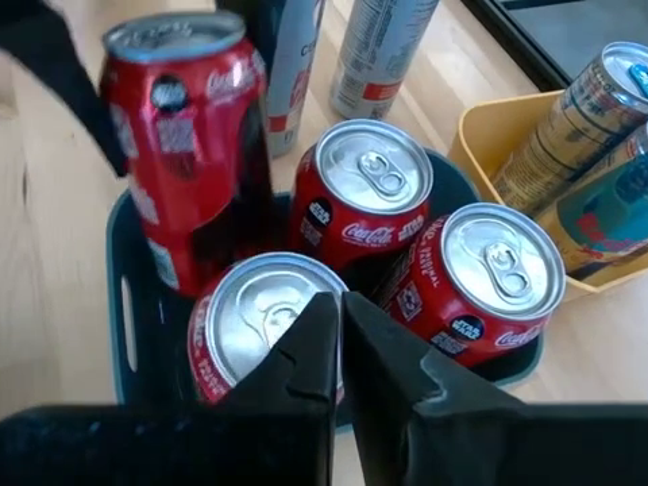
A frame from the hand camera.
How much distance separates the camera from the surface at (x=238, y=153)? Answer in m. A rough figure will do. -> 0.17
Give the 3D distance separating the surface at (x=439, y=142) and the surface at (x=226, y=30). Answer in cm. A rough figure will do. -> 28
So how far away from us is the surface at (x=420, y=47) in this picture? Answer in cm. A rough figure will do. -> 47
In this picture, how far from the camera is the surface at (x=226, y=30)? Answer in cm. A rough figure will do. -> 15
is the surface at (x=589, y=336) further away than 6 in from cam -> Yep.
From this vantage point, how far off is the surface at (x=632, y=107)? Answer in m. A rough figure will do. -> 0.25
